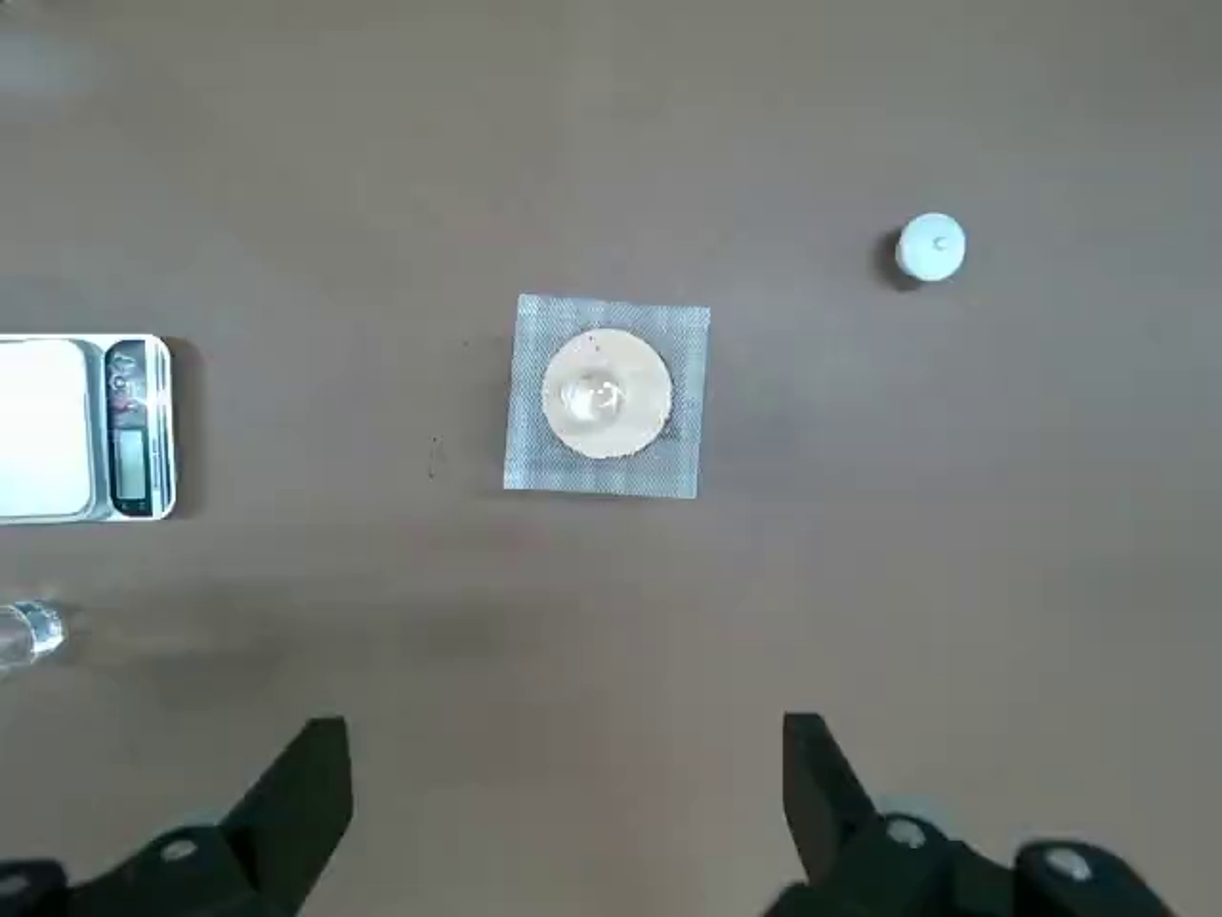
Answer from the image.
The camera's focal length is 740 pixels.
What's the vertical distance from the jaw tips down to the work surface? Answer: 45.4 centimeters.
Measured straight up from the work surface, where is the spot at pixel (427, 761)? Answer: 0.0 centimeters.
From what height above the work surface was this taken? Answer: 60.6 centimeters.
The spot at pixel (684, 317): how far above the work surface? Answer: 12.4 centimeters.
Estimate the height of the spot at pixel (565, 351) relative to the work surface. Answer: 12.6 centimeters.
